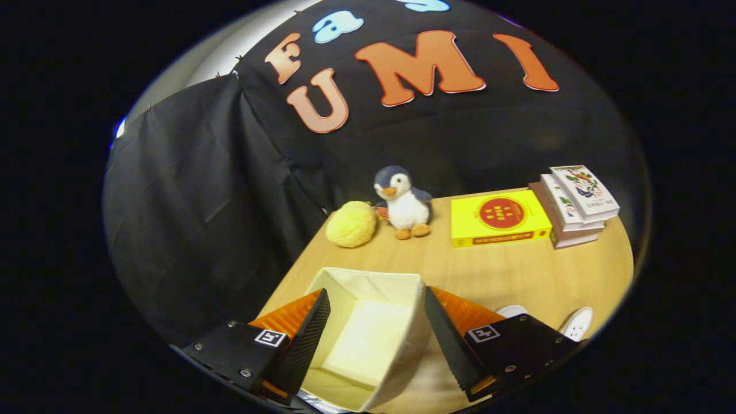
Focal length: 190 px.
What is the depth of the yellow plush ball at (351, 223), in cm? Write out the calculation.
Real span ≈ 15.1 cm
Edges: (328, 219), (375, 229)
Apparent span = √((375 - 328)² + (229 - 219)²) = 48 px
Depth = focal length × real span / apparent span = 190 × 15.1 / 48 = 59.8 cm
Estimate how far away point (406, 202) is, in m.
0.502
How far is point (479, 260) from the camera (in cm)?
37.4
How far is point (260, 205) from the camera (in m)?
0.952
